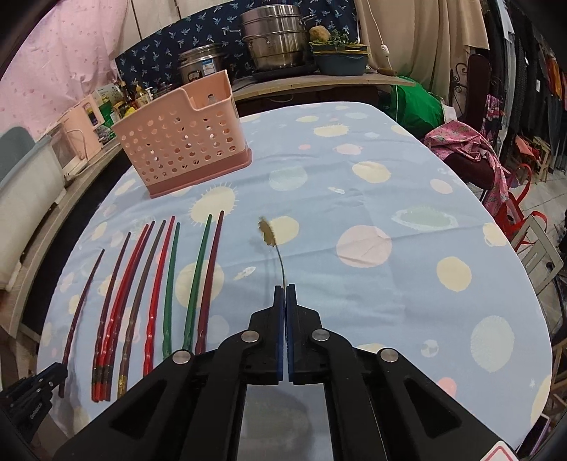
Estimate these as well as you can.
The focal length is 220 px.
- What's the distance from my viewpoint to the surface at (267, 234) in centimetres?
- 21.0 cm.
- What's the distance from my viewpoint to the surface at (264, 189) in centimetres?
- 25.6 cm.
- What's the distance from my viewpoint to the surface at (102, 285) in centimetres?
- 20.9 cm.
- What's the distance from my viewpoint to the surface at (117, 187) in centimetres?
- 41.5 cm.
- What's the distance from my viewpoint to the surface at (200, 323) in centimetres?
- 16.1 cm.
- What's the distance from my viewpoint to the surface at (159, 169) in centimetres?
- 28.3 cm.
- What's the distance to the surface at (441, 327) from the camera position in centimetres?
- 11.9 cm.
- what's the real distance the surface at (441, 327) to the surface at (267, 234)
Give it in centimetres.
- 17.2 cm.
